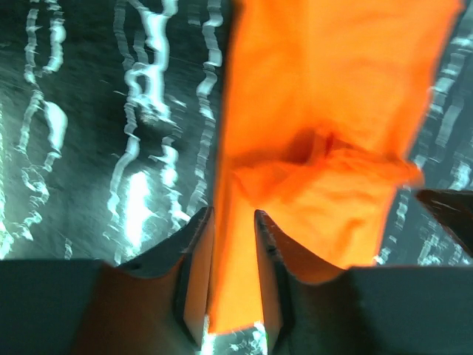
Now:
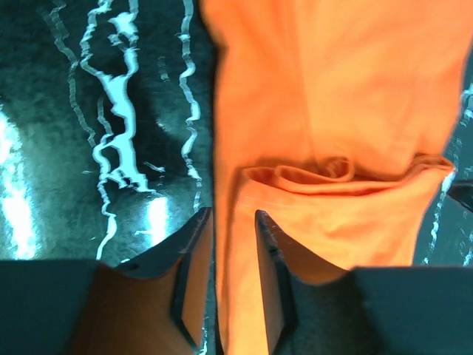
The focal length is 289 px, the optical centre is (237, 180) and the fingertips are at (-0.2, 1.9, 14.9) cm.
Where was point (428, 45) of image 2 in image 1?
[408, 38]
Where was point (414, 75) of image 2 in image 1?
[395, 61]
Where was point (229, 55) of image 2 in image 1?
[246, 12]
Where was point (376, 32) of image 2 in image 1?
[369, 17]
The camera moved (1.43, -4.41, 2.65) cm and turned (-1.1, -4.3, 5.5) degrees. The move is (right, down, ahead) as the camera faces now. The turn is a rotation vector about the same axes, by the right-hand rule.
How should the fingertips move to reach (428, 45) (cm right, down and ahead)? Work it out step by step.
Match in image 1: (408, 38)
Lens distortion: small
With the camera's turn undone = (408, 38) rotated by (1.1, 4.3, -5.5) degrees = (425, 6)
Shift in y = 6 − 45 = -39 px
Pixels from centre = 6 − 180 = -174 px
Depth = (focal length × move down − pixels from centre × move ahead) / shift = (289 × (-4.41) − (-174) × 2.65) / (-39) = (-1274.49 − (-461.1)) / (-39) = -813.39 / (-39) = 20.9 cm
Right of the camera ≈ 14.0 cm
Down from the camera ≈ -9.9 cm
Offset = (right, down, depth) − fingertips = (14.0, -9.9, 20.9) − (-0.2, 1.9, 14.9) = (14.2, -11.8, 6.0) cm
Between the fingers? no
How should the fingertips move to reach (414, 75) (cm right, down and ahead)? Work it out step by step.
Match in image 1: (395, 61)
Lens distortion: small
With the camera's turn undone = (395, 61) rotated by (1.1, 4.3, -5.5) degrees = (413, 32)
Shift in y = 32 − 75 = -43 px
Pixels from centre = 32 − 180 = -148 px
Depth = (focal length × move down − pixels from centre × move ahead) / shift = (289 × (-4.41) − (-148) × 2.65) / (-43) = (-1274.49 − (-392.2)) / (-43) = -882.29 / (-43) = 20.5 cm
Right of the camera = (x − centre x) × depth / focal length = (414 − 237) × 20.5 / 289 = 12.6 cm
Down from the camera = (y − centre y) × depth / focal length = (75 − 180) × 20.5 / 289 = -7.4 cm
Offset = (right, down, depth) − fingertips = (12.6, -7.4, 20.5) − (-0.2, 1.9, 14.9) = (12.8, -9.3, 5.6) cm
Between the fingers? no
